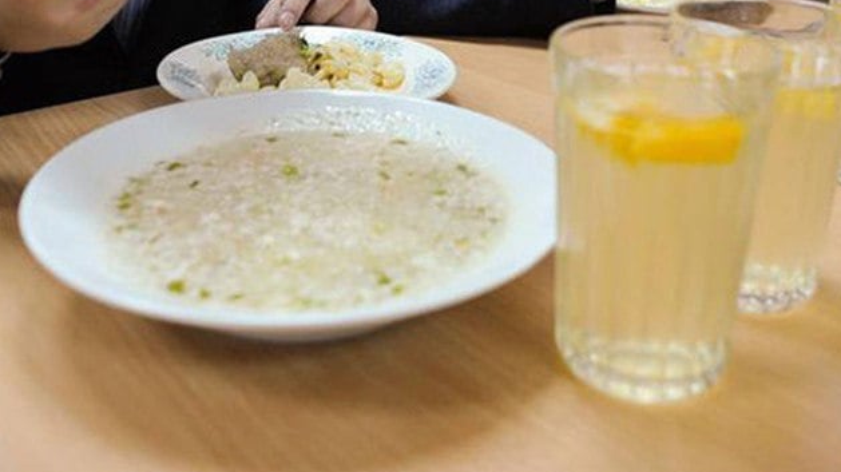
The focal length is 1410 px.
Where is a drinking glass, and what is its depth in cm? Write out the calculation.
Position in the image: (654, 195)
Edge pixels: (641, 401), (667, 19)
Apparent span = √((667 − 641)² + (401 − 19)²) = 383 px
Actual span ≈ 14.0 cm
Depth = focal length × actual span / apparent span = 1410 × 14.0 / 383 = 51.5 cm
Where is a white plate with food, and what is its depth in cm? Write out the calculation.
Position in the image: (292, 211)
Edge pixels: (19, 219), (552, 203)
Apparent span = √((552 − 19)² + (219 − 203)²) = 533 px
Actual span ≈ 23.0 cm
Depth = focal length × actual span / apparent span = 1410 × 23.0 / 533 = 60.8 cm
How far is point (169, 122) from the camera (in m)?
0.690
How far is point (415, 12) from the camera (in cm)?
100.4
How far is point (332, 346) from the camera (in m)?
0.553
